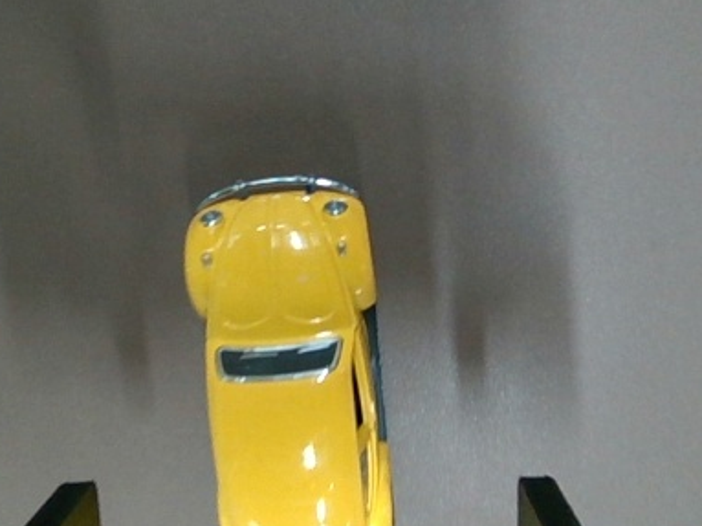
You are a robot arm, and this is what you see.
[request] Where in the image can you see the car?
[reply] x=290, y=402
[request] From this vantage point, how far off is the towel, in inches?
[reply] towel not visible
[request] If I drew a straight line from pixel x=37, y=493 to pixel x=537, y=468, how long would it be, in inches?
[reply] about 5.3 inches
